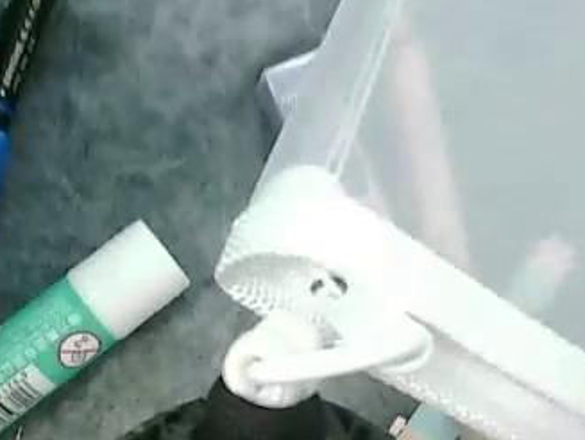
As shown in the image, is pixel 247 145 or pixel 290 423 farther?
pixel 247 145

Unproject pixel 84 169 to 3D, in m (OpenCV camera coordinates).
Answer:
(-0.051, -0.012, 0.203)

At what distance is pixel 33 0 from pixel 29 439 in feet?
0.345

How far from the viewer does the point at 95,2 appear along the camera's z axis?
20.8cm

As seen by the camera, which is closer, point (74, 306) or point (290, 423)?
point (290, 423)

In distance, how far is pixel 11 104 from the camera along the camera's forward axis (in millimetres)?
197

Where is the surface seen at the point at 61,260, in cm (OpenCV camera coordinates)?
(-5.7, 1.0, 20.0)

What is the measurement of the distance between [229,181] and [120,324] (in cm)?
4.6

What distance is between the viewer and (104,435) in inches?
7.68

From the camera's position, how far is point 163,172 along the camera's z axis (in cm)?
20.4

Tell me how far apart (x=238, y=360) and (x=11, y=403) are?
0.288 feet

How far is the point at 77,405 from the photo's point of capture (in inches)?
7.70

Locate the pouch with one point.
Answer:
[584, 102]

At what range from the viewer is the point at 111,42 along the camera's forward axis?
0.207m

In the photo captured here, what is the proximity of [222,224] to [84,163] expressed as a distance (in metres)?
0.037

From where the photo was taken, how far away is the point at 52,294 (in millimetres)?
183

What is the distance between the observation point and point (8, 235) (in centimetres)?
19.9
